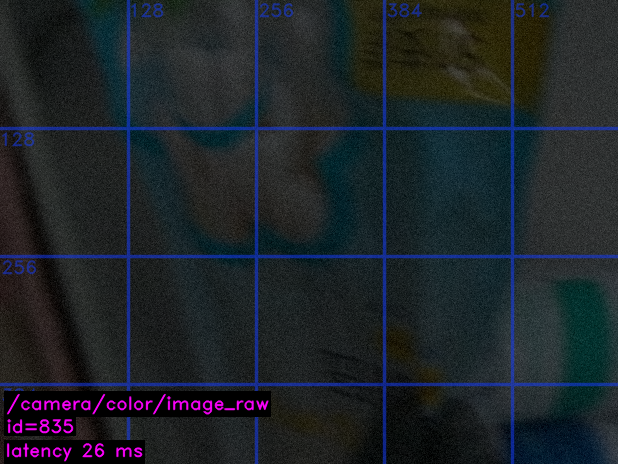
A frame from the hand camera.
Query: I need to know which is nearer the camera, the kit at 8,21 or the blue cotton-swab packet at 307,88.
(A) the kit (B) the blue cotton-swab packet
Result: B
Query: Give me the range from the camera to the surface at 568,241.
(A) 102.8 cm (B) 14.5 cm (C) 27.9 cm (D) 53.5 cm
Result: C
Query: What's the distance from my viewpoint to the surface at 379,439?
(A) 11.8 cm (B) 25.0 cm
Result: A
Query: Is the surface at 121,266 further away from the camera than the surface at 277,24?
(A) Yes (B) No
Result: A
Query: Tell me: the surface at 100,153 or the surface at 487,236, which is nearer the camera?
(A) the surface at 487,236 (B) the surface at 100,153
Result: A
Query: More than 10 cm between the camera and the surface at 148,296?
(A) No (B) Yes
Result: B
